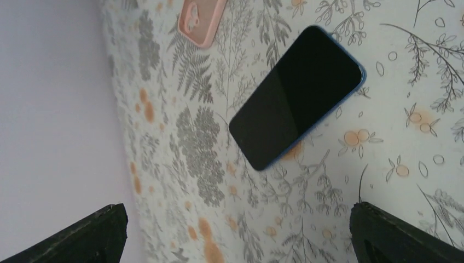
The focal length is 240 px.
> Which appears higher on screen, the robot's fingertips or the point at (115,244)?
the robot's fingertips
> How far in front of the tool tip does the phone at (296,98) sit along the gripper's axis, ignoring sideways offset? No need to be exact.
14cm
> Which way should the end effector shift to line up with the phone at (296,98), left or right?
right
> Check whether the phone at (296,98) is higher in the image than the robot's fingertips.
yes
